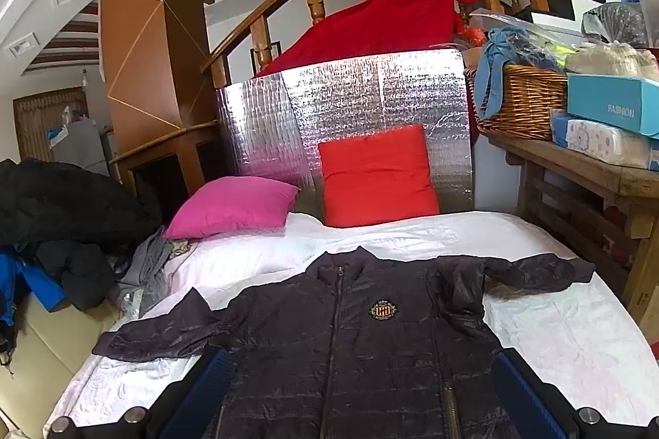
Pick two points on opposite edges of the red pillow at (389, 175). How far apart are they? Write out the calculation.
Actual size ≈ 39.3 cm
Edge pixels: (324, 189), (429, 168)
Size in the image = √((429 − 324)² + (189 − 168)²) = 107 px
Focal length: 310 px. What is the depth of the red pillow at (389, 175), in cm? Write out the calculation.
Distance = focal length × actual size / size in the image = 310 × 39.3 / 107 = 113.9 cm
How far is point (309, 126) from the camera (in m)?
1.152
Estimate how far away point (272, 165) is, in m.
1.227
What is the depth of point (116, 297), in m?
0.693
